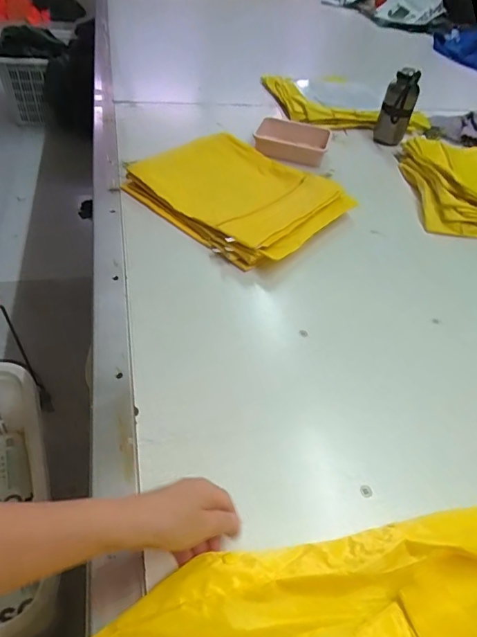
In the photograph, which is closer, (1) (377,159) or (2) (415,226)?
(2) (415,226)

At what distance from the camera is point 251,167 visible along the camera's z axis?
964 millimetres

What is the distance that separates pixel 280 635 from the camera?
1.309ft

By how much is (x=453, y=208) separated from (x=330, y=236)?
0.276 meters

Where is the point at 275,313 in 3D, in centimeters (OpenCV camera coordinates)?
(5.8, -0.7, 69.9)

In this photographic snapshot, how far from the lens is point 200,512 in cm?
41.0

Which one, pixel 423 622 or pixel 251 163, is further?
pixel 251 163

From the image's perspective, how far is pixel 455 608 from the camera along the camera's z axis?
43.0cm

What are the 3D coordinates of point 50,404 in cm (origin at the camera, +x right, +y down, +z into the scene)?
(-58.1, 26.6, 139.0)

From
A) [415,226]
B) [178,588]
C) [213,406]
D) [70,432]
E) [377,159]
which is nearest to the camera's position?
[178,588]

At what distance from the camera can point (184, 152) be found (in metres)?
0.905

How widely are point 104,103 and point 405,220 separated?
2.820 ft

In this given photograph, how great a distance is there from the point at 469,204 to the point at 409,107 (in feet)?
1.164

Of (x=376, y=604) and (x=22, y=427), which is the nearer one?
(x=376, y=604)

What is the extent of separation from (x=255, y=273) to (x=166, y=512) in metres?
0.445

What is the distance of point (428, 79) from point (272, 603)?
2.264 m

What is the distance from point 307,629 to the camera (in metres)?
0.407

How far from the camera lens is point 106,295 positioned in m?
0.697

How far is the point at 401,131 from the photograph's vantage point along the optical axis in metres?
1.145

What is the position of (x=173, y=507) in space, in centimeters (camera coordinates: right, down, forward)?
(-5.8, 16.6, 39.7)

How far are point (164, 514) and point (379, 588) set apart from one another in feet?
0.737

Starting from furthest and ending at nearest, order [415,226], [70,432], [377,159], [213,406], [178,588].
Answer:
[70,432], [377,159], [415,226], [213,406], [178,588]

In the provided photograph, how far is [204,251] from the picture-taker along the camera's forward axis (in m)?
0.778
